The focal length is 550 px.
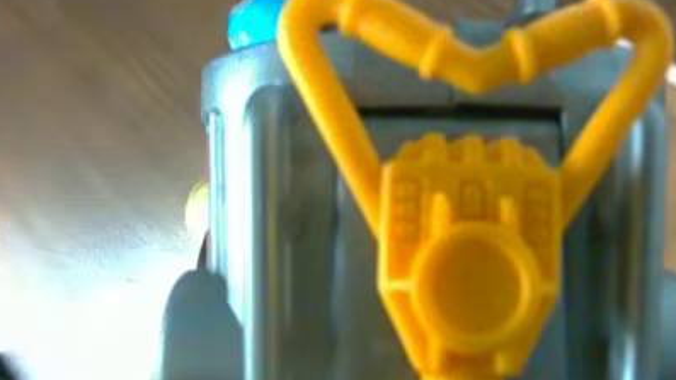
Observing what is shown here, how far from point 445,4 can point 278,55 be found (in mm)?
296

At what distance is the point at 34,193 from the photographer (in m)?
0.529

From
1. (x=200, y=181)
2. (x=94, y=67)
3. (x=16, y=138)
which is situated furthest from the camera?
(x=16, y=138)

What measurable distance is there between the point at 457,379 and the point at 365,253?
2.0 cm

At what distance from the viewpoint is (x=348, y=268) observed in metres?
0.071

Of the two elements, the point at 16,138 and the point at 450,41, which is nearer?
the point at 450,41

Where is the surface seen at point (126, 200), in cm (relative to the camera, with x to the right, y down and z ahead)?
(-16.9, 0.9, 46.3)

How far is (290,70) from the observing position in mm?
66

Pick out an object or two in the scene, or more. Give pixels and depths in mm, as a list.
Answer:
- yellow hook (441, 290): 56 mm

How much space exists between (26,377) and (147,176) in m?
0.221

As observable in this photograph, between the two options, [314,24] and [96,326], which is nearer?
[314,24]

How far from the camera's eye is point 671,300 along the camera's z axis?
2.76 inches

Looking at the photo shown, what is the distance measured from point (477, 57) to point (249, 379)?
4.7 centimetres

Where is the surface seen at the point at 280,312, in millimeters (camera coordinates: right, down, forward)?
(-7, 15, 69)

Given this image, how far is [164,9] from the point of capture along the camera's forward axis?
473mm

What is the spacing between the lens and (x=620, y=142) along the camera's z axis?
0.062m

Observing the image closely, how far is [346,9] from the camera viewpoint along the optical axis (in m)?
0.064

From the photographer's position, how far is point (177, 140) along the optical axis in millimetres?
442
